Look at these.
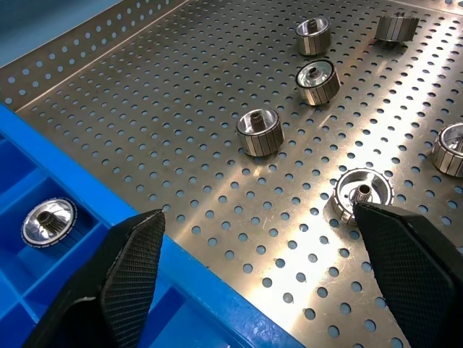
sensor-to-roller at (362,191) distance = 8 in
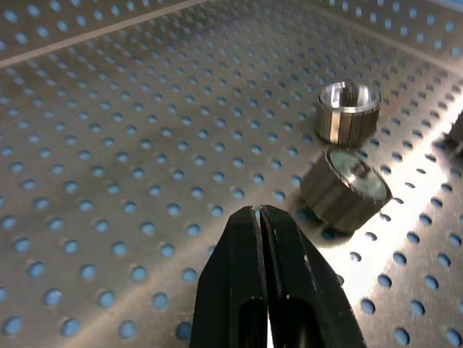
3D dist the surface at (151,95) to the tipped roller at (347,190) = 5 in
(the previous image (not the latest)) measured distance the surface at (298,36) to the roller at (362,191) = 8 in
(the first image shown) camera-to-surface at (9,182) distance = 9 in
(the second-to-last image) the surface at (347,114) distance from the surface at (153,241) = 9 in
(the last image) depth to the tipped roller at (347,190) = 5 in
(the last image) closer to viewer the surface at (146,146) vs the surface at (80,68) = the surface at (146,146)
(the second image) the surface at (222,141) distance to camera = 7 in
